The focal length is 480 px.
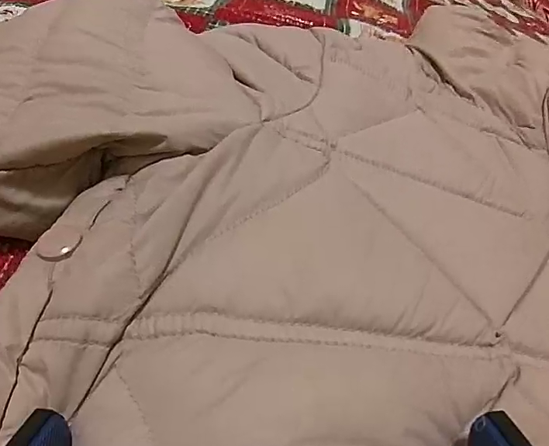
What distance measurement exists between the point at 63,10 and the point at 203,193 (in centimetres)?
14.1

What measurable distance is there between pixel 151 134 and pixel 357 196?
70 mm

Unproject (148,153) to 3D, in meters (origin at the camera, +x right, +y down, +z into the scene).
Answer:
(-0.041, -0.023, 0.152)

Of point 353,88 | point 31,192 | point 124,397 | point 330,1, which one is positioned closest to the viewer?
point 124,397

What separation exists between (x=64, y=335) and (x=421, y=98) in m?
0.222

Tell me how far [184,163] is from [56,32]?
10.6cm

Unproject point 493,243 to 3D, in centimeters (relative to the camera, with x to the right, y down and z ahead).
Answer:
(8.0, 0.6, 16.2)

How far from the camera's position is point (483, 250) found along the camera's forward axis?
0.156 m

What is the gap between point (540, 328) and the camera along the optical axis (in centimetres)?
13.3

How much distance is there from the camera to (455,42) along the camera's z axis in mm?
312

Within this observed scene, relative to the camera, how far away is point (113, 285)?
121 millimetres

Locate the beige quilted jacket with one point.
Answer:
[303, 284]

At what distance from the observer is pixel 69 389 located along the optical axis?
10.5 centimetres

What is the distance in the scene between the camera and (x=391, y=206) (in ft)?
0.522

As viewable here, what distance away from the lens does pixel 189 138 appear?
152 mm

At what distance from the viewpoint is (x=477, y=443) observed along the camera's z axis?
93 mm

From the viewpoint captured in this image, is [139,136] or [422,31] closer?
[139,136]

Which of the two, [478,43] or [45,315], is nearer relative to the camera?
[45,315]
